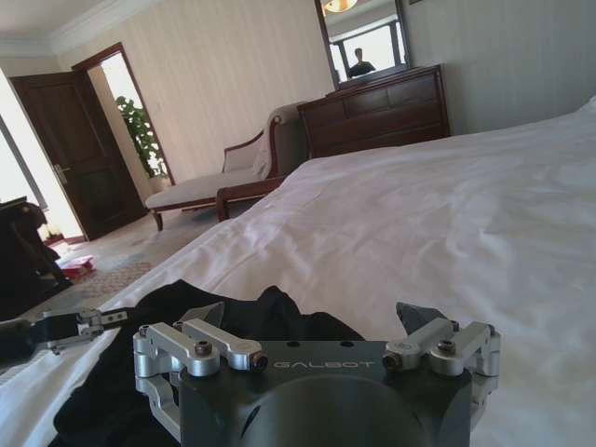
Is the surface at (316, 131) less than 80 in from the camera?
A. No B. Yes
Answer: A. No
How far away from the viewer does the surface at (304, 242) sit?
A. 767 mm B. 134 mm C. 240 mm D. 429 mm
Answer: A. 767 mm
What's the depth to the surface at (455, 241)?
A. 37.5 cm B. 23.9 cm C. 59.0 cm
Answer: C. 59.0 cm
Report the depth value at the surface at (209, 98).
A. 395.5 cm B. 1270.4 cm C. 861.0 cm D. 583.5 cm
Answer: A. 395.5 cm
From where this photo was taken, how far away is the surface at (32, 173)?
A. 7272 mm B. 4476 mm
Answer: B. 4476 mm
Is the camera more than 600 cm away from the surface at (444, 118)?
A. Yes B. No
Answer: B. No
